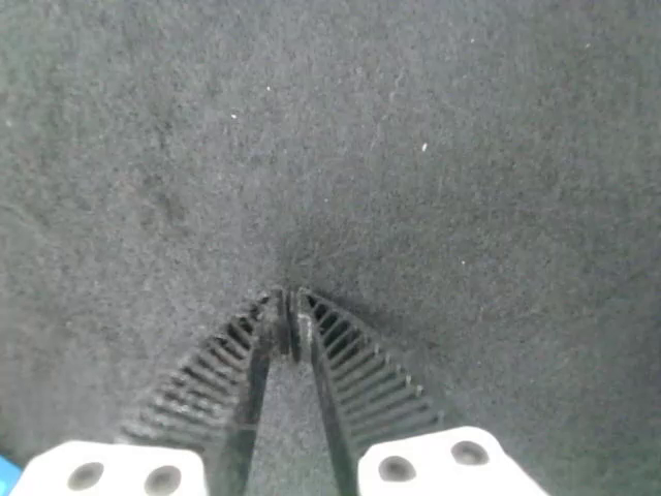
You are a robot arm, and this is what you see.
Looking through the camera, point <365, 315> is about 0.12 meters away.
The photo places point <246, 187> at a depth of 0.12 meters.
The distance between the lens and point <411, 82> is 0.12 meters.
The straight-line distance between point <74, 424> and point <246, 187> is 0.08 meters.
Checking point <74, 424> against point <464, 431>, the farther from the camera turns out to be point <74, 424>.
